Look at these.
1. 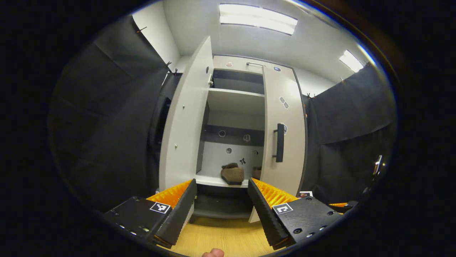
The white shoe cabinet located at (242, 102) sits 544 mm from the camera.
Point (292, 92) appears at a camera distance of 488 mm.
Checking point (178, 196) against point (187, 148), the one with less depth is point (178, 196).
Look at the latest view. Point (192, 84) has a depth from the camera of 250 mm.
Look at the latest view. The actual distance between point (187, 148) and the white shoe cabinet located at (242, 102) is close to 389 mm.
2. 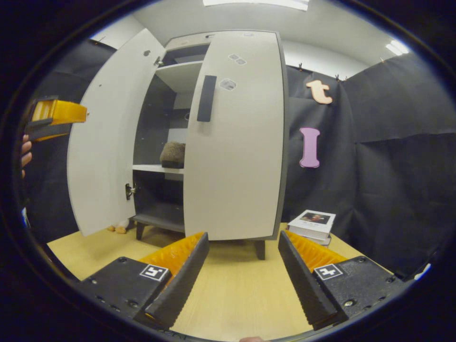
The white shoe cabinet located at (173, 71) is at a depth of 471 mm.
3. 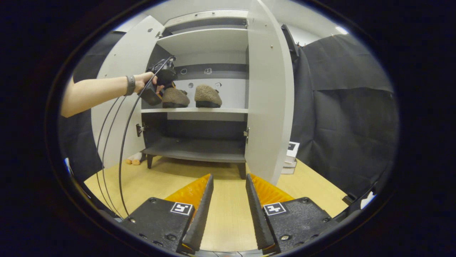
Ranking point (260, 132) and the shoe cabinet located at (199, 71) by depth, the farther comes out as the shoe cabinet located at (199, 71).
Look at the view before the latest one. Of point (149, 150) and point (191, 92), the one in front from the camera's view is point (149, 150).
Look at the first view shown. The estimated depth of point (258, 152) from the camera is 671 mm.
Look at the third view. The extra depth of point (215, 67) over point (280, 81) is 440 mm.
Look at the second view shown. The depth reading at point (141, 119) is 477 mm.
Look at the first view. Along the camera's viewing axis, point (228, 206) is 491 mm out.
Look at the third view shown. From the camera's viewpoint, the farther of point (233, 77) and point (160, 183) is point (233, 77).
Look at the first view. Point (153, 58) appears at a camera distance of 663 mm.
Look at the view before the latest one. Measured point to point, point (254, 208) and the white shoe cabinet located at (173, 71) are 669 mm apart.
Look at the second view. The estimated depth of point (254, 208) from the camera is 410 mm.
